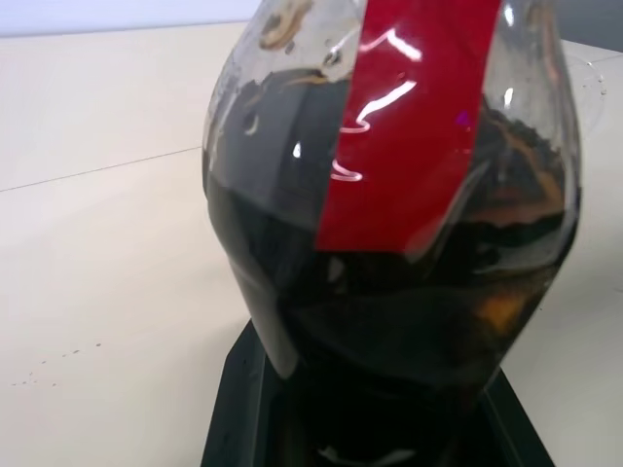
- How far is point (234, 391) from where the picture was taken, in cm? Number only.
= 6.2
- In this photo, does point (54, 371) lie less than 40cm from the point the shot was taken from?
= yes
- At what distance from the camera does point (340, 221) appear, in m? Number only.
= 0.094
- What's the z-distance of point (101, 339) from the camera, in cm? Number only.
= 16.1
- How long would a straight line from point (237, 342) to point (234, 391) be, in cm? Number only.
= 1.3
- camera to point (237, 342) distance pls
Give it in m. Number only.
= 0.074
